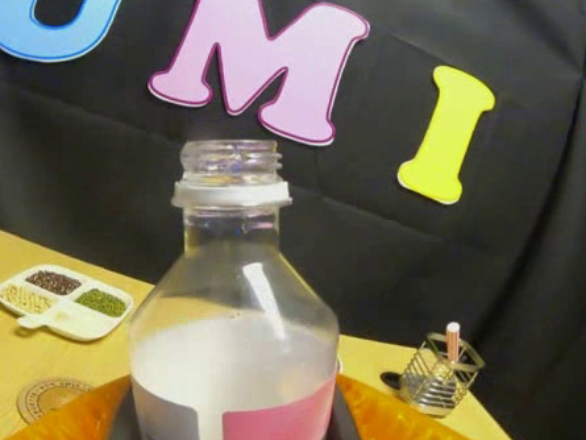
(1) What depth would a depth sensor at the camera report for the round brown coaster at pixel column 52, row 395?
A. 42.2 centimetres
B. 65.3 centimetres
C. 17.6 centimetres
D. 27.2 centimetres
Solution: D.
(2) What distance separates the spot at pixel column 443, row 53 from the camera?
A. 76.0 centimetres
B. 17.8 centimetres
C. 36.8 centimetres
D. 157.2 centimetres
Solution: A.
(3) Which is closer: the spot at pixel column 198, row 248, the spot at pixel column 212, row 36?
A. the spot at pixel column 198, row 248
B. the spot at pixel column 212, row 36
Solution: A.
